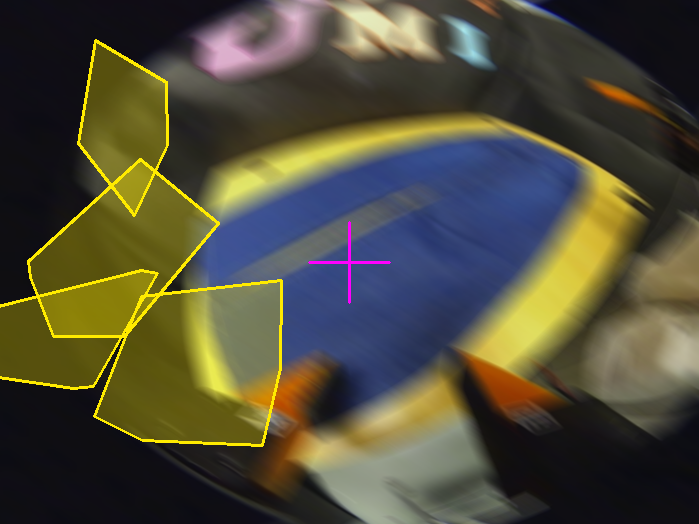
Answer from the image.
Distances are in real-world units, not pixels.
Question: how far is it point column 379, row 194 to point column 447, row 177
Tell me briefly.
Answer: 119mm or so.

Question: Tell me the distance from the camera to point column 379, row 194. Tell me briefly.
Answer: Looks like 321mm.

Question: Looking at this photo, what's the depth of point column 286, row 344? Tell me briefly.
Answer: Approximately 191mm.

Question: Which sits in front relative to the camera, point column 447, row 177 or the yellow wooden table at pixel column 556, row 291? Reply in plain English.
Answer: The yellow wooden table at pixel column 556, row 291, it seems.

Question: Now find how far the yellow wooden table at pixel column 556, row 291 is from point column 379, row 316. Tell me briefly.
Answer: Roughly 188mm in a straight line.

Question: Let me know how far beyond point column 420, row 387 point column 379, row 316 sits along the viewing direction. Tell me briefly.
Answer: Estimated 46mm.

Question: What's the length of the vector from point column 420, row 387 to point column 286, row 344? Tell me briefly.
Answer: Just about 119mm.

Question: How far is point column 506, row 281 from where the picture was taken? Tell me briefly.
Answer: Point column 506, row 281 sits about 189mm away.

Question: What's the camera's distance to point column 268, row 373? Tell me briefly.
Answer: Roughly 175mm from the viewpoint.

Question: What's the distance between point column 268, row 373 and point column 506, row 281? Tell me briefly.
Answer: Straight line: 242mm.

